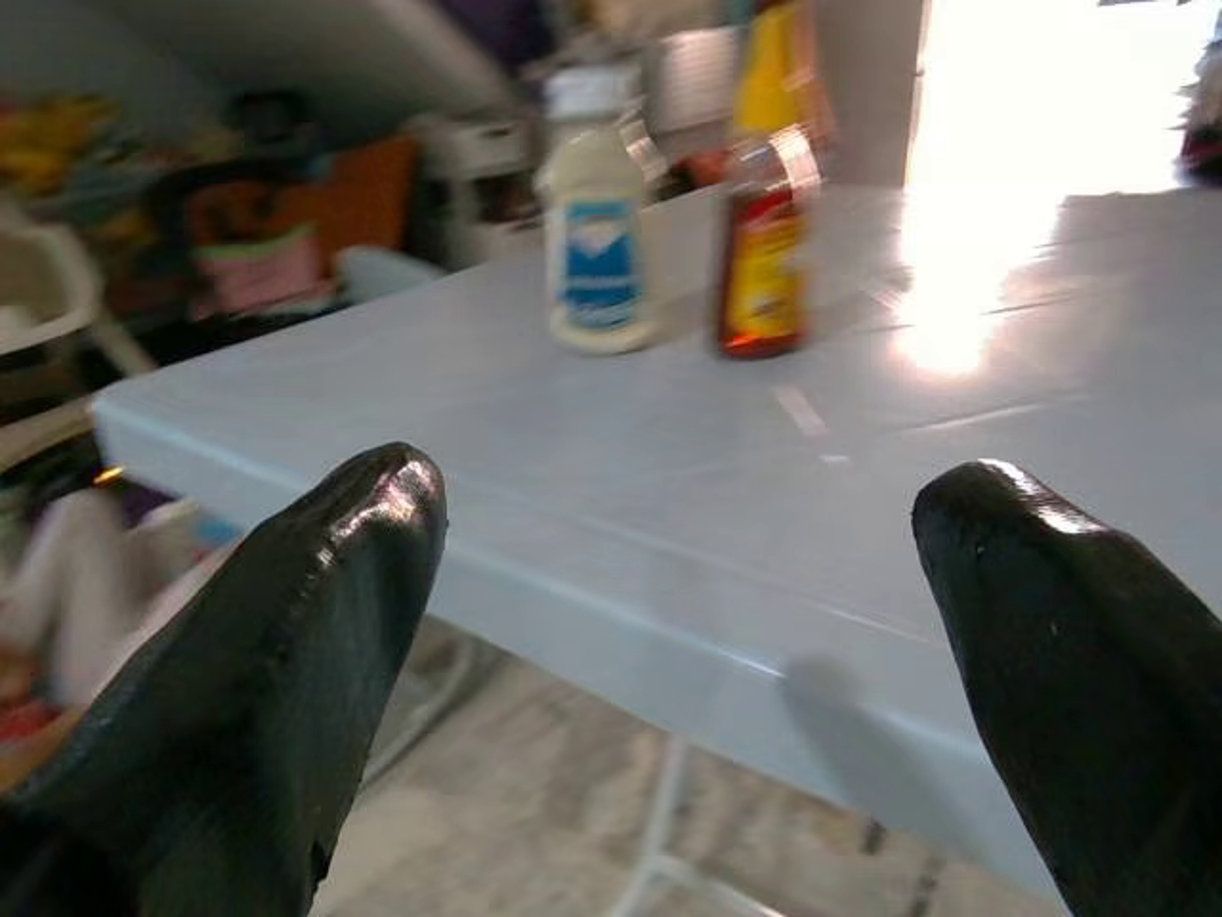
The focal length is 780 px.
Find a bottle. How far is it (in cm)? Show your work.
Pixel: (770, 167)
Edges: (726, 176), (817, 182)
Size in the image = sqrt((817 - 726)^2 + (182 - 176)^2) = 91 px
Physical size: about 4.6 cm
Depth = focal length * physical size / size in the image = 780 * 4.6 / 91 = 39.4 cm
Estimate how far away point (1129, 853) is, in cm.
6.6
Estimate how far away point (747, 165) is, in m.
0.39
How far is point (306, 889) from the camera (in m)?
0.07
